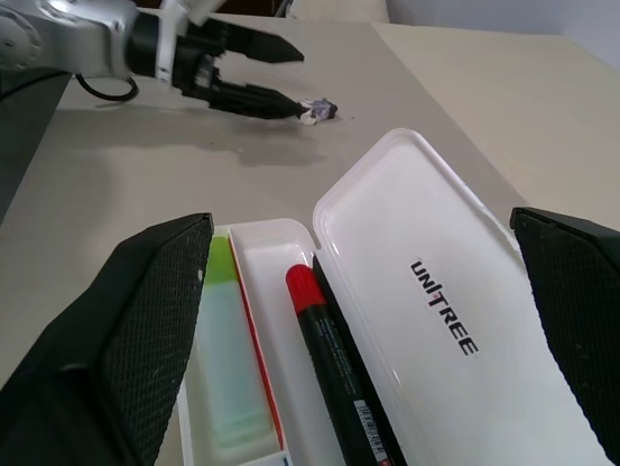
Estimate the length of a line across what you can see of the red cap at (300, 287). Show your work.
Physical size ≈ 1.5 cm
Opposite edges: (290, 292), (316, 282)
Apparent size = √((316 − 290)² + (292 − 282)²) = 28 px
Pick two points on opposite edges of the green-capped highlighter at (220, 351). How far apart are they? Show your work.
Physical size ≈ 2.6 cm
Opposite edges: (199, 357), (252, 344)
Apparent size = √((252 − 199)² + (357 − 344)²) = 55 px
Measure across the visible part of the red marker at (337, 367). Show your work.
Physical size ≈ 1.7 cm
Opposite edges: (317, 376), (350, 363)
Apparent size = √((350 − 317)² + (376 − 363)²) = 35 px
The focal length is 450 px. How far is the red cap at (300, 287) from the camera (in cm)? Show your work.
Distance = focal length × physical size / apparent size = 450 × 1.5 / 28 = 24.1 cm
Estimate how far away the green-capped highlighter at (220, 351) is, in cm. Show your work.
Distance = focal length × physical size / apparent size = 450 × 2.6 / 55 = 21.3 cm
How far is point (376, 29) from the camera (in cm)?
69.7
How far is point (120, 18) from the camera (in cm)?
31.0
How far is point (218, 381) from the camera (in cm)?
20.9
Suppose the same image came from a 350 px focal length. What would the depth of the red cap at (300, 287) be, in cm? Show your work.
Distance = focal length × physical size / apparent size = 350 × 1.5 / 28 = 18.8 cm
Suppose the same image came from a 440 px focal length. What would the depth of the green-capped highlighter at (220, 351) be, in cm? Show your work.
Distance = focal length × physical size / apparent size = 440 × 2.6 / 55 = 20.8 cm
